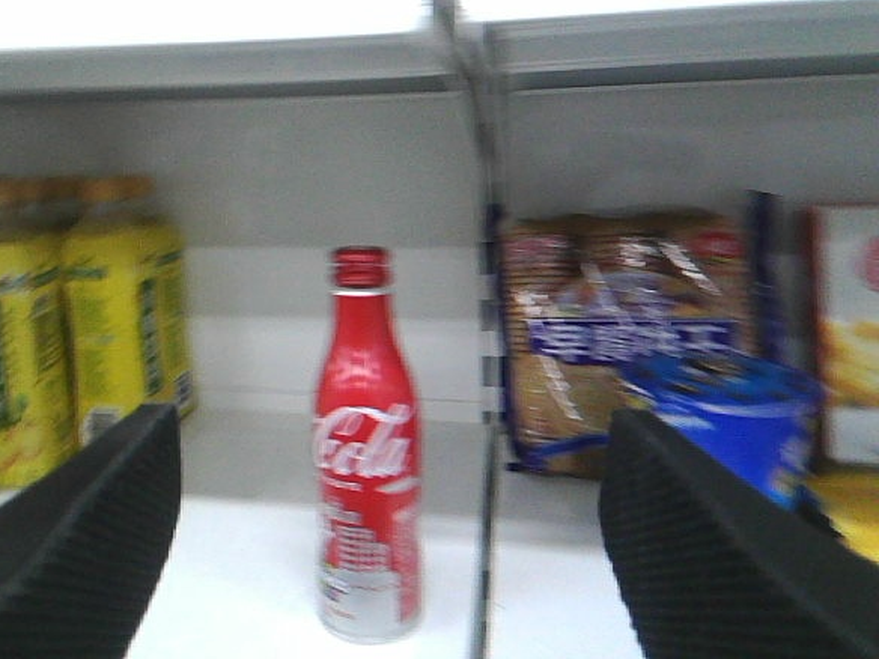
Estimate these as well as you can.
Looking down the gripper's axis, the fingertips are behind the coke by 7.8 inches.
